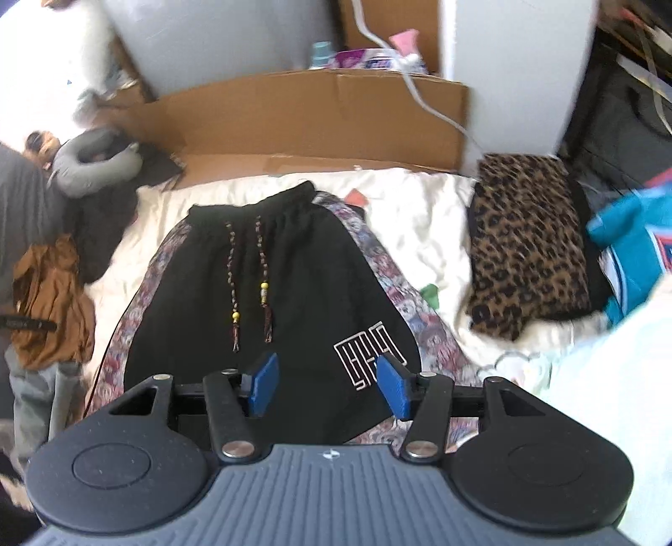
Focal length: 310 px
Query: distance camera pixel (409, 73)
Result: 44.1 cm
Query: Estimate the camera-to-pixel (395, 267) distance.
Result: 50.5 cm
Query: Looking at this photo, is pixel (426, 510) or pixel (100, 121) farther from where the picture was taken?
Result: pixel (100, 121)
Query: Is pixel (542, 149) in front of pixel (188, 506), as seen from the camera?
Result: no
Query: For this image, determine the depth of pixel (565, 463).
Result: 4.2 cm
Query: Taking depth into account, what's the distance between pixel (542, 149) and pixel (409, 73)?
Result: 29.4 cm
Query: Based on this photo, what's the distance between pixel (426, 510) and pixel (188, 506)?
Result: 3.9 cm
